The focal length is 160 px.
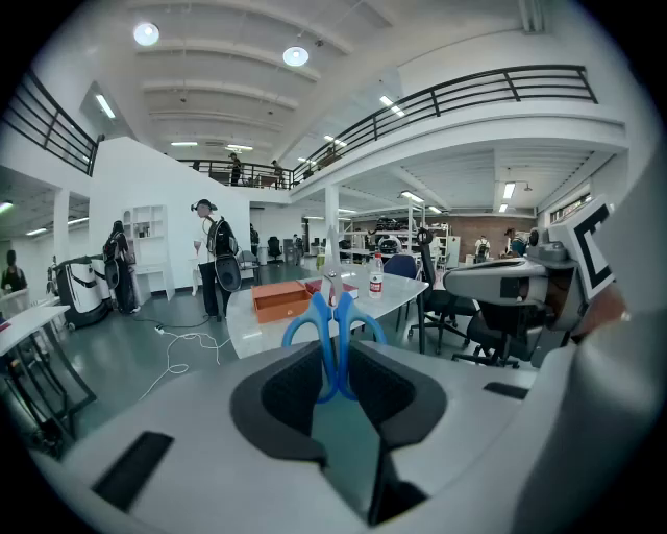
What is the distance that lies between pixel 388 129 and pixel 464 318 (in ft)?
11.296

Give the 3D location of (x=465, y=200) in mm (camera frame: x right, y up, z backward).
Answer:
(4470, 2281, -4251)

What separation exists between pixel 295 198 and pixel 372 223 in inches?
101.32

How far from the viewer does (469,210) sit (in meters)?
4.813

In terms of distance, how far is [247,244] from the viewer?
3.178m

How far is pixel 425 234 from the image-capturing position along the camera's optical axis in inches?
56.88

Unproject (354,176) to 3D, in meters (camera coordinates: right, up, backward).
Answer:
(0.419, 1.886, -3.002)

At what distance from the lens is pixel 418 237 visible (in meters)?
1.537

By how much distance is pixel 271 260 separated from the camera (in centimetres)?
532.8

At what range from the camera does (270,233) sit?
515.9 centimetres

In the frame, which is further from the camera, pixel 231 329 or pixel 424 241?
pixel 424 241

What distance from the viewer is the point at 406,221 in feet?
8.401

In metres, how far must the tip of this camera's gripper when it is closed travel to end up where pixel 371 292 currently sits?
0.704

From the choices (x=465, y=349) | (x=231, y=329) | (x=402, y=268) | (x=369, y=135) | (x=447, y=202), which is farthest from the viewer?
(x=447, y=202)

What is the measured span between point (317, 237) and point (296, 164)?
281.2 cm

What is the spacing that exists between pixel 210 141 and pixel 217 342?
6464 millimetres

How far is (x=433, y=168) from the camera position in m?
2.809

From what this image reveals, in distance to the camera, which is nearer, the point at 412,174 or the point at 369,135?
the point at 369,135

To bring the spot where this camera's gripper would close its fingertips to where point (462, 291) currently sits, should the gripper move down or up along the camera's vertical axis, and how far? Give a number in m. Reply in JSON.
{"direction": "up", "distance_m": 0.029}

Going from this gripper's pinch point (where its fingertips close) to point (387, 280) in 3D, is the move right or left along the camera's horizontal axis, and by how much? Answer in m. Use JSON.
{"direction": "right", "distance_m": 0.371}

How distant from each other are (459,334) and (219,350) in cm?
254.5

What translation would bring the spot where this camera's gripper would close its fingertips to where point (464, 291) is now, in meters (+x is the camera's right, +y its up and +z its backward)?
(0.122, 0.029, -0.021)

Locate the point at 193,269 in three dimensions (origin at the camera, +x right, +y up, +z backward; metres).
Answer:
(-2.914, -0.049, -2.610)

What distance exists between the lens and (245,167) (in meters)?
4.065

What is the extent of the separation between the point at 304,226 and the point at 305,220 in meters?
0.238

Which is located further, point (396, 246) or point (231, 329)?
point (396, 246)

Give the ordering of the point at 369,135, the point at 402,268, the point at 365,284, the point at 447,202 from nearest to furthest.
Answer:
1. the point at 365,284
2. the point at 402,268
3. the point at 369,135
4. the point at 447,202
